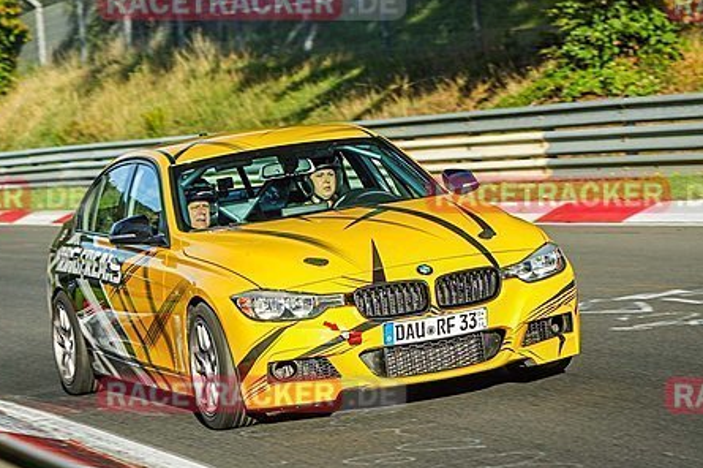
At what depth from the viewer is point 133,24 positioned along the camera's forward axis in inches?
1552

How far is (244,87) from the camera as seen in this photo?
110 ft

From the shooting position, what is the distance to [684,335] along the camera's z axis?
9849 mm

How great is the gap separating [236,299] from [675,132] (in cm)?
1115

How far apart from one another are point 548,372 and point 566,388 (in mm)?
379

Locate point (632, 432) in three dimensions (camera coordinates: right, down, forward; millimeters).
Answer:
(1309, 925, 7407)

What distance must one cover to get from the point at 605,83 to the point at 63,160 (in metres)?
11.0

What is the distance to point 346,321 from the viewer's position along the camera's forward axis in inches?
315

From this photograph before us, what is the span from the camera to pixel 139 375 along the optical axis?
936 centimetres

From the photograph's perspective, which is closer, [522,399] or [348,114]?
[522,399]

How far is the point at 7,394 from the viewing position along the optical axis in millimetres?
10384

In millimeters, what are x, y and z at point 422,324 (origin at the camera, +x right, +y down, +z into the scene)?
(361, 463, 8026)

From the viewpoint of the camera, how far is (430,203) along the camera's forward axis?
9.37m

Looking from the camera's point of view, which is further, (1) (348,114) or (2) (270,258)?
(1) (348,114)

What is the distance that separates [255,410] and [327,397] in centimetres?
40

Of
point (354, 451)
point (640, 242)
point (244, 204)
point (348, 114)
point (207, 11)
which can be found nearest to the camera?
point (354, 451)

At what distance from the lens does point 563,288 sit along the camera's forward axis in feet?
28.0

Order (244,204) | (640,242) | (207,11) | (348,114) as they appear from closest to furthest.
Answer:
(244,204)
(640,242)
(348,114)
(207,11)

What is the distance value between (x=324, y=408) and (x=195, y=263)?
3.71 ft

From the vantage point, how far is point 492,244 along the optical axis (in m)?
8.53

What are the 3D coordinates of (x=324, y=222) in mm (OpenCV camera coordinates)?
(-154, -68, 8976)

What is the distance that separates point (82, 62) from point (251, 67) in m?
8.88

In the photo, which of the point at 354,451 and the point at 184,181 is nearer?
the point at 354,451
